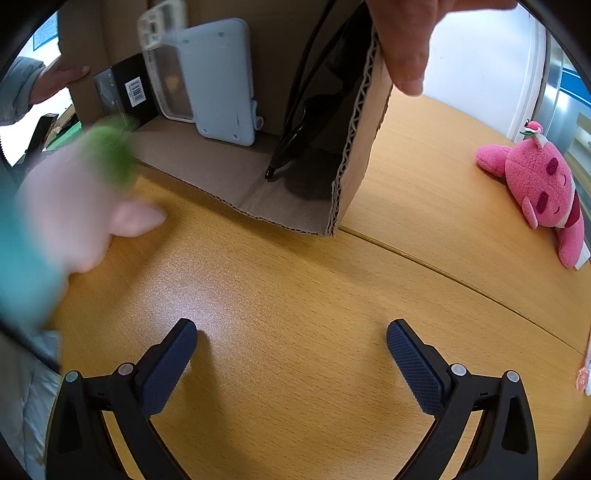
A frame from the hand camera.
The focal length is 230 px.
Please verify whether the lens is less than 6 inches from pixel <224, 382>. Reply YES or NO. YES
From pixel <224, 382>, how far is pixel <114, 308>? approx. 3.8 inches
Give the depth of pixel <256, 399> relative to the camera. approx. 3.7 inches
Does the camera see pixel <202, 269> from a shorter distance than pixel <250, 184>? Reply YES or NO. YES
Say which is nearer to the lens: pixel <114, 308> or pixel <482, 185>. pixel <114, 308>
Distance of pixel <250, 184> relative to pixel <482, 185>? approx. 10.8 inches
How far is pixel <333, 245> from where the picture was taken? approx. 5.8 inches
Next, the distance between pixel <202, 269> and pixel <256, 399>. approx. 3.4 inches
